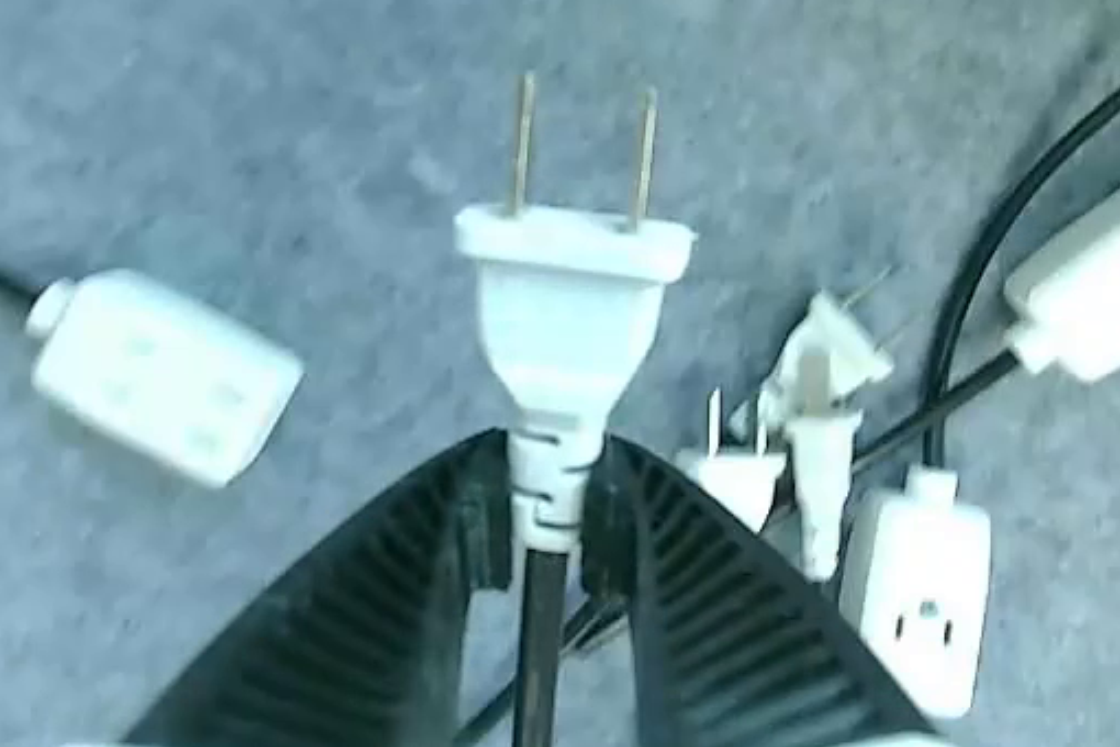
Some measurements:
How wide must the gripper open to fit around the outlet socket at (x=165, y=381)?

From the image, the width of the outlet socket at (x=165, y=381) is estimated at 3.7 centimeters.

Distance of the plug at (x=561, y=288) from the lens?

The camera depth at the plug at (x=561, y=288) is 11.6 centimeters.

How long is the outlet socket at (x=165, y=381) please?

At full length, the outlet socket at (x=165, y=381) measures close to 6.2 centimeters.

